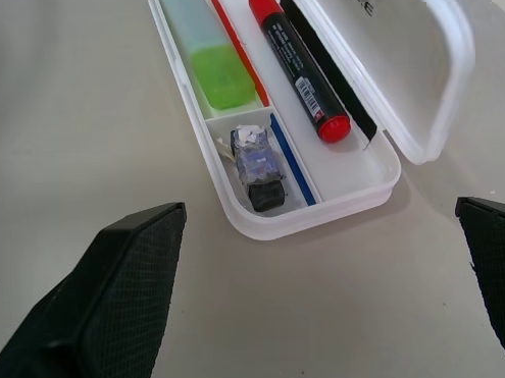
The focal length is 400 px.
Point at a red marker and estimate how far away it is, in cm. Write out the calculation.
Position in the image: (299, 64)
Opposite edges: (284, 72), (312, 57)
Span in the image = sqrt((312 - 284)**2 + (72 - 57)**2) = 32 px
Physical span ~ 1.8 cm
Depth = focal length * physical span / span in the image = 400 * 1.8 / 32 = 22.5 cm
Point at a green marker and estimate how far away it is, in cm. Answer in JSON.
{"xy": [206, 51], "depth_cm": 22.1}
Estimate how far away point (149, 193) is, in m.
0.18
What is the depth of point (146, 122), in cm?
21.0
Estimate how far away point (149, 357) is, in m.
0.08
